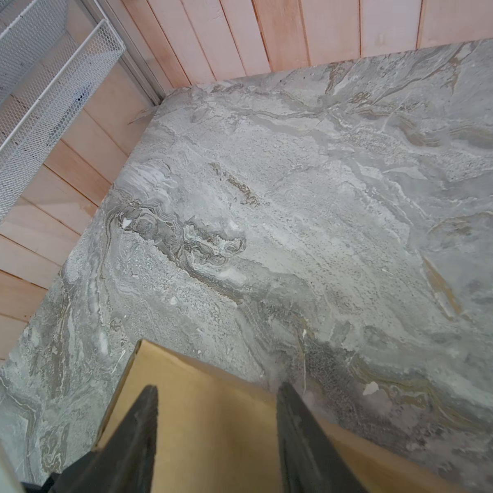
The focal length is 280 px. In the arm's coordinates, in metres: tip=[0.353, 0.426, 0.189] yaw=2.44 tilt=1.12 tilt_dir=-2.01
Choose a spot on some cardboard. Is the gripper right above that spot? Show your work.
Cardboard: at (217, 449)
Where the gripper would land: (236, 402)
Gap right in the image ≈ -0.010 m
Gap up in the image ≈ -0.014 m
Image right, in the arm's axes = (cos(yaw), sin(yaw)) = (cos(2.44), sin(2.44)) = (-0.764, 0.645)
Image up, in the arm's axes = (-sin(yaw), cos(yaw)) = (-0.645, -0.764)
Move = gap right × image right + gap up × image up = -0.010 × (-0.764, 0.645) + (-0.014) × (-0.645, -0.764) = (0.017, 0.004) m
Target = tip + move = (0.353, 0.426) + (0.017, 0.004) = (0.370, 0.430) m
Distance to move = √(0.017² + 0.004²) = 0.017 m
Lined up (within 0.02 m)? 0.017 < 0.02, so yes
